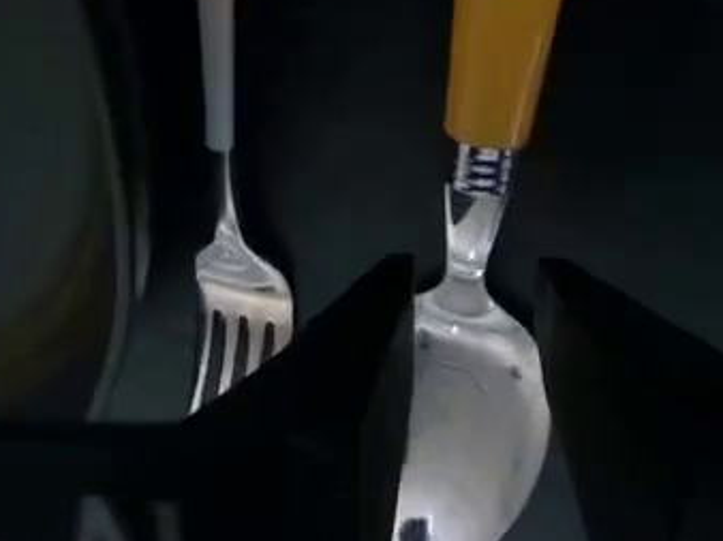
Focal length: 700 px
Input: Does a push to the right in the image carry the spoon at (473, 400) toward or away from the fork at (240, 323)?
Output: away from
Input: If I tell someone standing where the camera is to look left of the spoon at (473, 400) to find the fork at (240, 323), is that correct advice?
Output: yes
